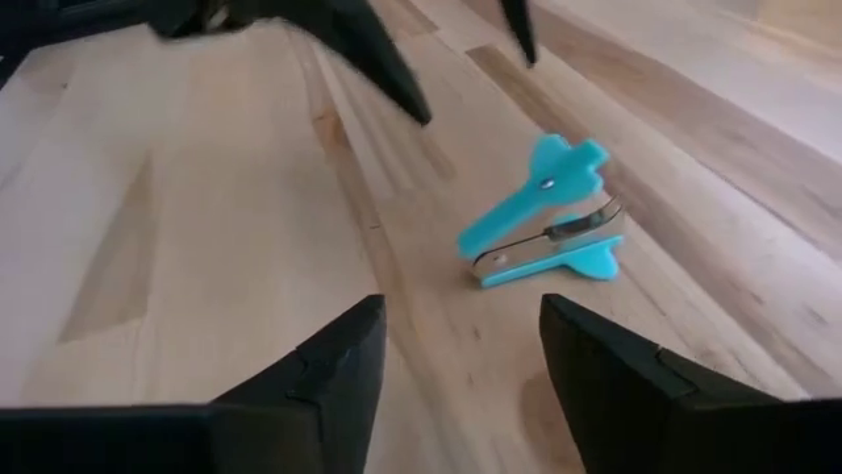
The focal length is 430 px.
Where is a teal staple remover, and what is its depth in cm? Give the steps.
Position in the image: (574, 244)
Opposite edges: (536, 147), (543, 270)
Size in the image = √((543 − 536)² + (270 − 147)²) = 123 px
Physical size ≈ 4.2 cm
Depth = focal length × physical size ÷ size in the image = 430 × 4.2 ÷ 123 = 14.7 cm
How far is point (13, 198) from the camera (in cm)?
22.2
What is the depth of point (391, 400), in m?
0.125
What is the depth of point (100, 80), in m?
0.316
